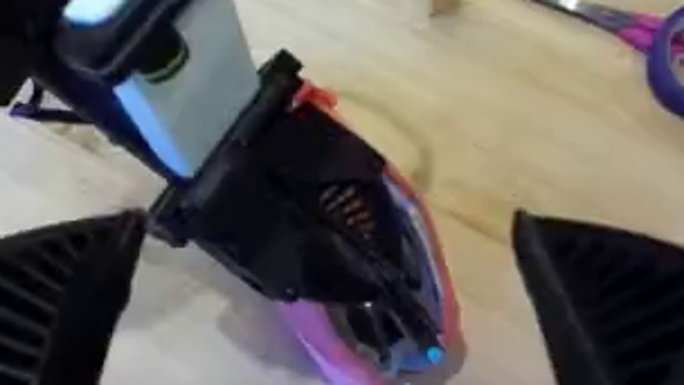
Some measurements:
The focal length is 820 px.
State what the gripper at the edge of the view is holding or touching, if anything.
The gripper's black jaws are open and don't appear to be holding anything.

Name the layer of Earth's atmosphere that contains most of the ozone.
The stratosphere

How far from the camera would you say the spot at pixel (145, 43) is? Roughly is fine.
Maybe 25cm.

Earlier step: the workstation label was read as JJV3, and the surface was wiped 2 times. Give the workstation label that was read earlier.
JJV3

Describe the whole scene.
Two ribbed black gripper jaws reach in from the left and right over a light wood-toned surface. Between them, a black device with a pale boxy part leans over a pink and red oval item with things inside it. At the upper right are a metal blade, a pink handle and a purple ring, partly cut off by the edge.

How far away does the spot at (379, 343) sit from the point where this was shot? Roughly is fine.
That's 49cm.

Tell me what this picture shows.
A black and white device sits over a pink and red oval item on a pale wooden surface, seen between two black gripper jaws.

